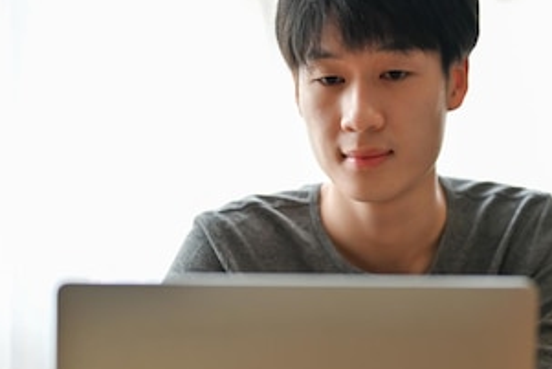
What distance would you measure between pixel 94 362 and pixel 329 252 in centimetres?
87

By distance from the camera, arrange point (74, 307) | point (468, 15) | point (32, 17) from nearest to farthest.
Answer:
point (74, 307) → point (468, 15) → point (32, 17)

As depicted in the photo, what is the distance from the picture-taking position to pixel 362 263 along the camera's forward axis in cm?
185

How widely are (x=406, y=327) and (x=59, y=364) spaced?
0.74ft

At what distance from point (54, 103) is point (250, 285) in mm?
1814

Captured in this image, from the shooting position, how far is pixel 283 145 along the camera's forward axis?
109 inches

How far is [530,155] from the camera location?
9.14ft

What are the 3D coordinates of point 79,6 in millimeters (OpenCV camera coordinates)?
(-349, -316, 2749)

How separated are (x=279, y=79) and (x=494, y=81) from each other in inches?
15.5

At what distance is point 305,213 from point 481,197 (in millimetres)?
225

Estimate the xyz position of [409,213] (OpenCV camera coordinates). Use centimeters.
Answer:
(16, 4, 184)

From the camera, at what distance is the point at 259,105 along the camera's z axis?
2.76m

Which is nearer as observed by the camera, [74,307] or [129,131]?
[74,307]

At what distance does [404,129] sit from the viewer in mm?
1720

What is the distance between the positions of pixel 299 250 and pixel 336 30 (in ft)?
0.99

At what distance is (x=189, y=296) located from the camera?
0.98 m

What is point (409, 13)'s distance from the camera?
168 centimetres

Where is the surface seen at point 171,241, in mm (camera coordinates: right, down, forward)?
(-188, 102, 2750)

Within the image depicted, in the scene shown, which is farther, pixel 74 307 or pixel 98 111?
pixel 98 111

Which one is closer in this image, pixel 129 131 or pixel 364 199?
pixel 364 199

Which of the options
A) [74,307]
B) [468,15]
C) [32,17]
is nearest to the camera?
[74,307]

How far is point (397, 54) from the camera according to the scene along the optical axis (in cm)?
169

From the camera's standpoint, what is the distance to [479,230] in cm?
186
